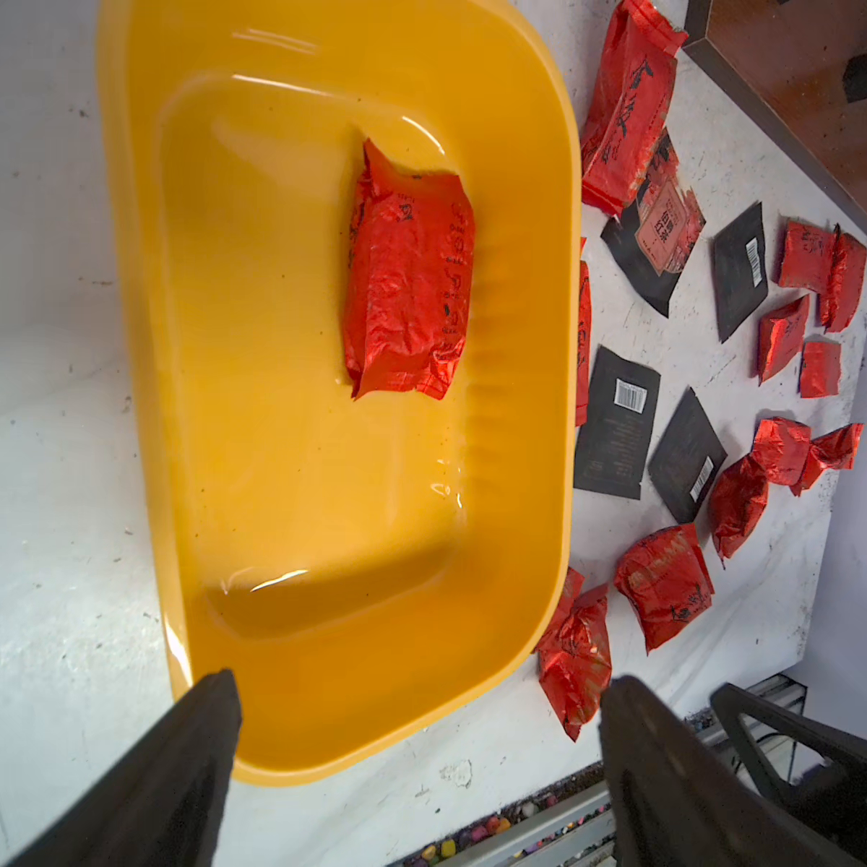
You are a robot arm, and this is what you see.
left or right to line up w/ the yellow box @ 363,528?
I'd say left.

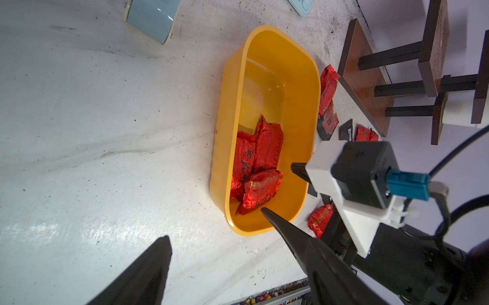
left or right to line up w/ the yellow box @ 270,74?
I'd say right.

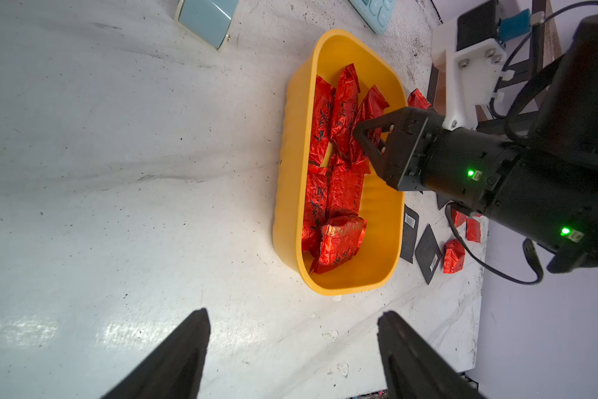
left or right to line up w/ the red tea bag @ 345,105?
I'd say right.

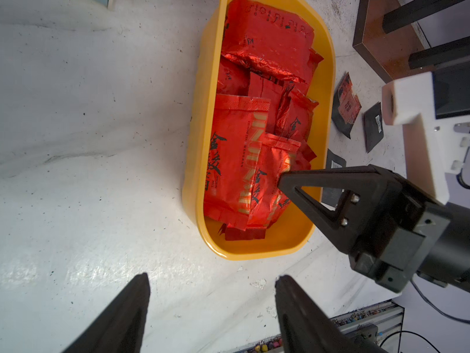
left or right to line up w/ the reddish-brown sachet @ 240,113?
I'd say right.

